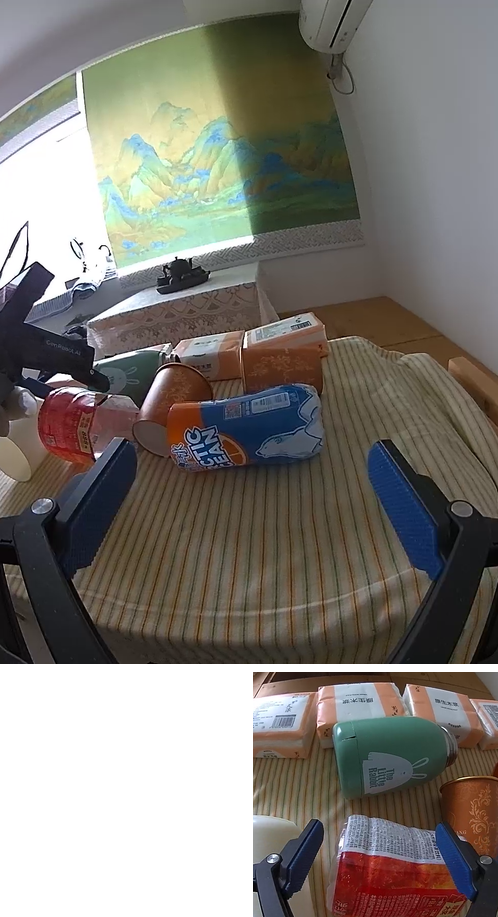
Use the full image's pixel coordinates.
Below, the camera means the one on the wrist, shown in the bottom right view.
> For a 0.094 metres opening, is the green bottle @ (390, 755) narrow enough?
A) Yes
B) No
A)
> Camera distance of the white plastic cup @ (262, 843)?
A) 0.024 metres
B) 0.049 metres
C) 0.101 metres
C)
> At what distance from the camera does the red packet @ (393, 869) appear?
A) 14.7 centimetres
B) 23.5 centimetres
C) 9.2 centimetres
C)
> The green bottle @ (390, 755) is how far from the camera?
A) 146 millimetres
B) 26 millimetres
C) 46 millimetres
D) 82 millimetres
A)
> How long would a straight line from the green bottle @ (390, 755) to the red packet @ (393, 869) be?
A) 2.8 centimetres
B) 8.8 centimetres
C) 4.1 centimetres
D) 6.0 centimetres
B)
